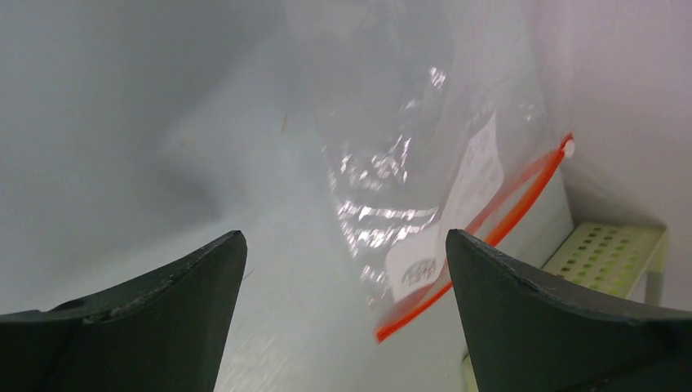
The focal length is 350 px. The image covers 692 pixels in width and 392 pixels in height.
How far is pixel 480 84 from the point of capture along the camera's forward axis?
0.836 ft

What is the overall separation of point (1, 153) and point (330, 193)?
128 millimetres

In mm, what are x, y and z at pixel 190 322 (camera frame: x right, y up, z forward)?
(-45, -36, 99)

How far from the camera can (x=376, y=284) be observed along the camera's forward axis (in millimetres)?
224

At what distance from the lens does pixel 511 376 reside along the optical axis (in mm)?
91

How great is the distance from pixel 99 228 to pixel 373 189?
5.27 inches

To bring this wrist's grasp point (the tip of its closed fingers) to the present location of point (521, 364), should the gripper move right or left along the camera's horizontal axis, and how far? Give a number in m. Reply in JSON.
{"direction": "right", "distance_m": 0.044}

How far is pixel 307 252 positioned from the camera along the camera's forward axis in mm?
187

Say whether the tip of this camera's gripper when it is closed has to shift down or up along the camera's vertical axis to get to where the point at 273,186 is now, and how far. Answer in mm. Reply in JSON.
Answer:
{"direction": "up", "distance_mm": 24}

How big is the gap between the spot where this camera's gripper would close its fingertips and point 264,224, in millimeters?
43

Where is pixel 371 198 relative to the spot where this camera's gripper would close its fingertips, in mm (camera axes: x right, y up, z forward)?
(15, 18, 59)

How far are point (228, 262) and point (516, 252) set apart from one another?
301mm

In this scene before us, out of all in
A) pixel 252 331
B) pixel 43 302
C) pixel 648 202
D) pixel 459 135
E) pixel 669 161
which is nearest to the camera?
pixel 43 302

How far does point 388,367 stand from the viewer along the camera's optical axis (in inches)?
9.71

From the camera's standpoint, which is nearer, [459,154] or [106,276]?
[106,276]

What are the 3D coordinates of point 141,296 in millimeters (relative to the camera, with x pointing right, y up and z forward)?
(-48, -23, 81)

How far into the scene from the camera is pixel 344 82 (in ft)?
0.599

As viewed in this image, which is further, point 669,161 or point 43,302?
point 669,161

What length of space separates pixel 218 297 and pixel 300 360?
9.8 centimetres

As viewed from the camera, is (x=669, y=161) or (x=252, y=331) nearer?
(x=252, y=331)

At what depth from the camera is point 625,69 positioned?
0.893 feet

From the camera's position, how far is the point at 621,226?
1.298 ft

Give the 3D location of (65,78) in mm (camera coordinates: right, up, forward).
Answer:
(-93, 39, 114)

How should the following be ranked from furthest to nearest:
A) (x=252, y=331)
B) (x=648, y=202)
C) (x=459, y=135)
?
(x=648, y=202)
(x=459, y=135)
(x=252, y=331)

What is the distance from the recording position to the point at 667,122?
0.283 m

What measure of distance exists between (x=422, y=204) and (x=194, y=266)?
165mm

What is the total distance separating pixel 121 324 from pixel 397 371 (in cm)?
22.5
